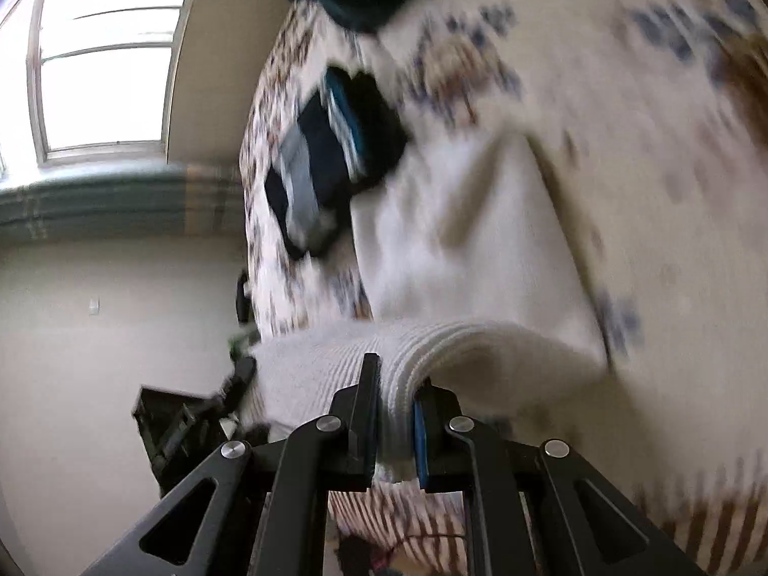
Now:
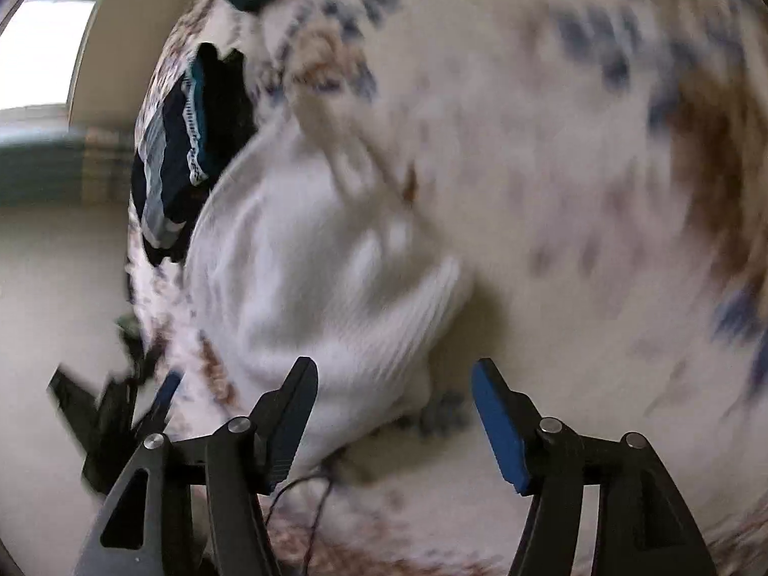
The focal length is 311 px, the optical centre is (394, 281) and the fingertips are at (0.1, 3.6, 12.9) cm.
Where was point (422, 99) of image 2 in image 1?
[561, 87]
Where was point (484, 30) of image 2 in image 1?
[587, 30]
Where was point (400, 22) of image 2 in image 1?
[521, 29]
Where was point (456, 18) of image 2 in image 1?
[564, 23]
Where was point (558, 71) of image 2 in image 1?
[645, 53]
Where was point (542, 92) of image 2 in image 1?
[641, 70]
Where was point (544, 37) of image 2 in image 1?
[629, 30]
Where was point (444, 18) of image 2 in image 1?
[555, 24]
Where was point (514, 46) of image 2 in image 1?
[611, 39]
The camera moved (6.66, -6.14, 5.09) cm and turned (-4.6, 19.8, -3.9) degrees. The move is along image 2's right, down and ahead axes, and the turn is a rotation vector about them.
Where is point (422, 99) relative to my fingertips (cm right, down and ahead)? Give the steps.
In image 1: (561, 87)
Lens distortion: too large to triangulate
Depth by eye ≈ 19.2 cm
Right of the camera ≈ 2.0 cm
Down from the camera ≈ -12.8 cm
From the fingertips = (right, down, depth) − fingertips = (2.0, -12.8, 19.2) − (0.1, 3.6, 12.9) = (1.9, -16.4, 6.3) cm
Between the fingers? no
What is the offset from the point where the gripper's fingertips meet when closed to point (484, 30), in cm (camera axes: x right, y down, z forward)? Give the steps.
In image 1: (587, 30)
Lens distortion: too large to triangulate
Depth by eye ≈ 15.9 cm
Right of the camera ≈ 6.3 cm
Down from the camera ≈ -17.7 cm
From the fingertips = (right, down, depth) − fingertips = (6.3, -17.7, 15.9) − (0.1, 3.6, 12.9) = (6.2, -21.3, 3.0) cm
Between the fingers? no
